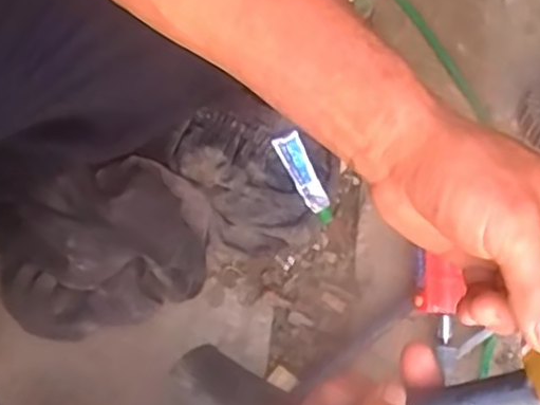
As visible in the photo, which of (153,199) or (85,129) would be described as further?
(153,199)

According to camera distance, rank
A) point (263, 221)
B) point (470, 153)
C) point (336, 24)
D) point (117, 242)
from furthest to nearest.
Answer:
point (263, 221), point (117, 242), point (336, 24), point (470, 153)

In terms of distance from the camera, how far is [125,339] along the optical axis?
73.8cm

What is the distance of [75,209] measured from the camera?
0.69 metres

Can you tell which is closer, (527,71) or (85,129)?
(85,129)

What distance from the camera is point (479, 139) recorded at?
0.33m

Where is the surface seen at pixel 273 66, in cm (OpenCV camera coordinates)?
(0.2, -6.9, 37.2)

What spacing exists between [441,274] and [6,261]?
1.365 feet

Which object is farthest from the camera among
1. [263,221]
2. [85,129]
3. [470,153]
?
[263,221]

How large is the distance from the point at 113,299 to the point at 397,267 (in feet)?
0.92

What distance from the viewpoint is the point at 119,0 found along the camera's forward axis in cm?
40.7

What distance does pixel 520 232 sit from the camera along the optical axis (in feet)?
1.02

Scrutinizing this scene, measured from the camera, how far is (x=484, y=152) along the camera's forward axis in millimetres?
324

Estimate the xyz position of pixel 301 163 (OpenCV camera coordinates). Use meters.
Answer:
(0.033, -0.041, 0.763)

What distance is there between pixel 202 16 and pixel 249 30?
2.7cm

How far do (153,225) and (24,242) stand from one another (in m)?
0.12

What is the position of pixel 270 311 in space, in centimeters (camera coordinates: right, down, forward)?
(0.0, 10.7, 73.0)

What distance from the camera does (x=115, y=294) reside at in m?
0.69

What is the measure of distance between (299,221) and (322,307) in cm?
9.1

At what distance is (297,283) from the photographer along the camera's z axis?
2.496 feet

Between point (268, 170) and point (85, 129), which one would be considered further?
point (268, 170)

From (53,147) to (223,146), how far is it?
25.0 cm

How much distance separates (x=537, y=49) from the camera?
81.9 cm
